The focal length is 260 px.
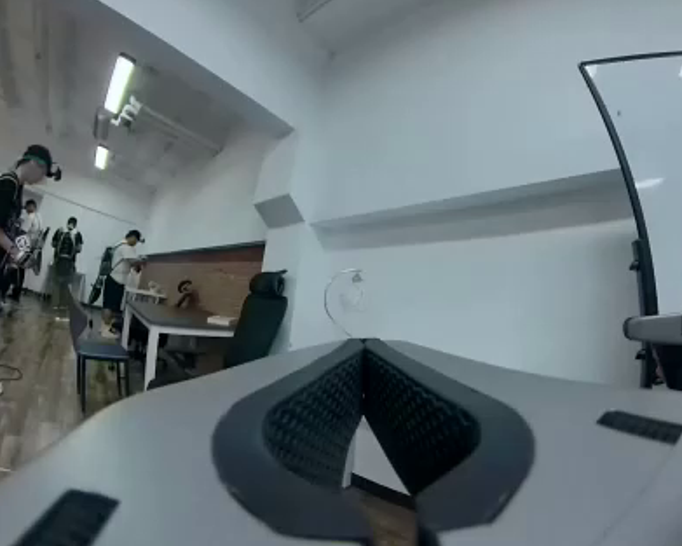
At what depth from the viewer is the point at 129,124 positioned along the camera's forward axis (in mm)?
2598

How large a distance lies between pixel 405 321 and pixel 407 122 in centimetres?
104.3

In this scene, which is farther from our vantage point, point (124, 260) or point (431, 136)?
point (124, 260)

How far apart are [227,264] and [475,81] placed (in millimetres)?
2590

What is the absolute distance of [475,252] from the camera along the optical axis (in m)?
1.096

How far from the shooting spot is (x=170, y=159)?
3882 millimetres

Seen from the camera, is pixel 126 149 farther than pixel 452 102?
Yes

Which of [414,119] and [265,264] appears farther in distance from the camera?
[265,264]

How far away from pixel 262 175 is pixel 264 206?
0.256 m

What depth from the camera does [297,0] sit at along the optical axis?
1424mm

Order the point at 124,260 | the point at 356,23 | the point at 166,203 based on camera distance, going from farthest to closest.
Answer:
the point at 166,203
the point at 124,260
the point at 356,23

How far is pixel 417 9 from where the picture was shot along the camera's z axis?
49.10 inches

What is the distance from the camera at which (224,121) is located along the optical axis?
2866 mm

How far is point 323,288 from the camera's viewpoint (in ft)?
5.591

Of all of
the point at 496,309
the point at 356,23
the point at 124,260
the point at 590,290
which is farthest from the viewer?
the point at 124,260

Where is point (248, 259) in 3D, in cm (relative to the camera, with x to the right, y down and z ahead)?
(-83.9, -10.8, 236.1)

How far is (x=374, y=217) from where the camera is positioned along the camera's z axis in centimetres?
137.8

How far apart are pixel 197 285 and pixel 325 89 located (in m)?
2.583

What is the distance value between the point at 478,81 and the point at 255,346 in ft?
5.883

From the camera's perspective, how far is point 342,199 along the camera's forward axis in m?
1.456

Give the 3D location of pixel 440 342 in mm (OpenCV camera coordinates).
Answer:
(442, 329, 1170)

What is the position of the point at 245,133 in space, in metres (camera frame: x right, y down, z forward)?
(-1.159, -1.578, 2.695)

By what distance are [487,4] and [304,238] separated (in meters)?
1.883
